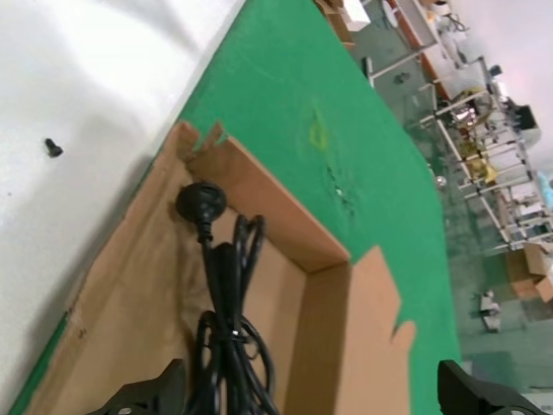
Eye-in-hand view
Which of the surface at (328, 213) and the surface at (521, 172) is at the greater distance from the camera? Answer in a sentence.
The surface at (521, 172) is deeper.
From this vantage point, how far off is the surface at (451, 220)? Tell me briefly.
3.70 m, roughly.
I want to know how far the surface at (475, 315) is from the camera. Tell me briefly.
Looks like 3.27 m.
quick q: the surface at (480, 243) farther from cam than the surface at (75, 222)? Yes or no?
yes
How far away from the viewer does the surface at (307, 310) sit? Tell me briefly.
Estimated at 0.38 m.
